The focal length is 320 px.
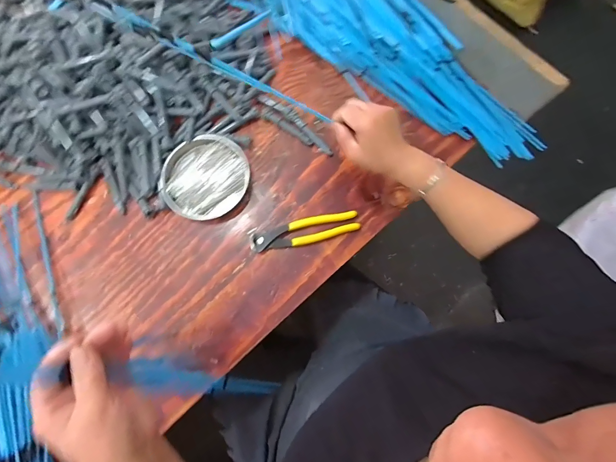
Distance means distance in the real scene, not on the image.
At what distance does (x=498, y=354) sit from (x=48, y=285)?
1.976ft

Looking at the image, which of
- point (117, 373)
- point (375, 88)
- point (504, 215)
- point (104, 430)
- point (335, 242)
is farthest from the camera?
point (375, 88)

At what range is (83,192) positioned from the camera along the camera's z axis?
520 millimetres

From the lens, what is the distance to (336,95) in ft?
1.856

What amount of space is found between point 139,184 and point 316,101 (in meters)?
0.325

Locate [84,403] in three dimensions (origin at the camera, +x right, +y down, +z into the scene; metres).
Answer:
(-0.170, 0.131, 0.247)

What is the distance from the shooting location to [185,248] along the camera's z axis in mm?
504

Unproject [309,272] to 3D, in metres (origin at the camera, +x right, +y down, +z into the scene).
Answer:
(0.002, 0.064, 0.509)

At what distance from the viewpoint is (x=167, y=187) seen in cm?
51.3

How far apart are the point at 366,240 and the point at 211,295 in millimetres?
254

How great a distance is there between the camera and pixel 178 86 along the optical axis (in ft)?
1.719

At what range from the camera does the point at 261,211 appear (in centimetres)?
52.6

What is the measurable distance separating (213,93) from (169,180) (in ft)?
0.519

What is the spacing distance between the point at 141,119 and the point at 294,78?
252mm

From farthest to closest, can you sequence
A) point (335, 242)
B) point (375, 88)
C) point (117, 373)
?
point (375, 88), point (335, 242), point (117, 373)

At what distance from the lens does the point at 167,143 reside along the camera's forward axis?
0.522m

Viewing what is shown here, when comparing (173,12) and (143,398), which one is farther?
(173,12)

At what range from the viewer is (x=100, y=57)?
1.683ft

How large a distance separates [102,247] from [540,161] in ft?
3.129

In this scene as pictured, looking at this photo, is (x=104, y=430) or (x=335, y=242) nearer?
(x=104, y=430)

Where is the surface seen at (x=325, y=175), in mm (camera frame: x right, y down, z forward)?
(28, -90, 528)

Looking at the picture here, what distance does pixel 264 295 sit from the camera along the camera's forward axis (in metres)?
0.493

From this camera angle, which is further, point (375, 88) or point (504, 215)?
point (375, 88)
